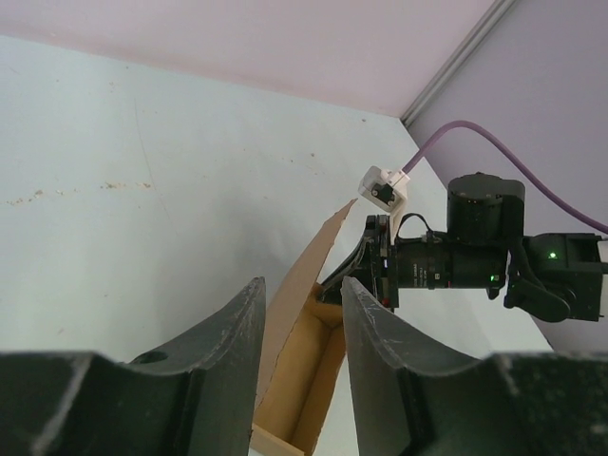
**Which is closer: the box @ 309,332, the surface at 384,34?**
Pretty sure it's the box @ 309,332.

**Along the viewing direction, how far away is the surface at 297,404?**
Looks like 41.1 centimeters.

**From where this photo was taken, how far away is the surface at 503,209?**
The surface at 503,209 sits about 34.5 centimeters away.

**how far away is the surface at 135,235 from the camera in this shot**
Roughly 44.2 centimeters from the viewpoint.

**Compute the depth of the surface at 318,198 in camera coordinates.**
It's 64.1 centimeters away.

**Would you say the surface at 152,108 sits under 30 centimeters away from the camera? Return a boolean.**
False

